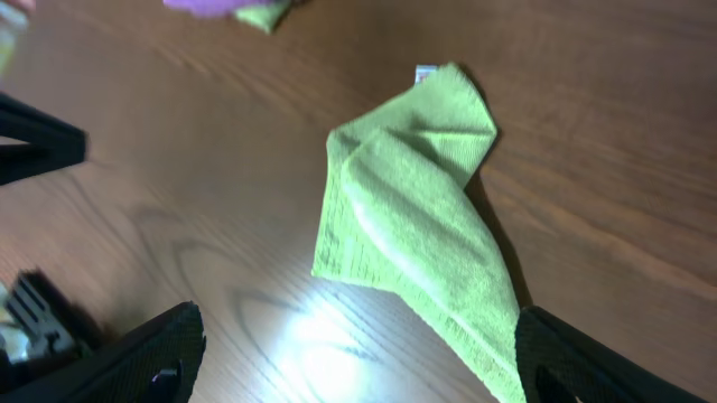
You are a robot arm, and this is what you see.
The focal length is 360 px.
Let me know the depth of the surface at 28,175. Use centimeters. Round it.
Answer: 19
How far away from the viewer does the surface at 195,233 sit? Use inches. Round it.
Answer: 18
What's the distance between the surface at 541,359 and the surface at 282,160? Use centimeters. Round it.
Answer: 37
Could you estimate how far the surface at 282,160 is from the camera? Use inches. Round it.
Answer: 17
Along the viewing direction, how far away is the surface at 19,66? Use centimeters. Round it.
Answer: 67
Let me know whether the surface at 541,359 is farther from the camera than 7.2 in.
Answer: No
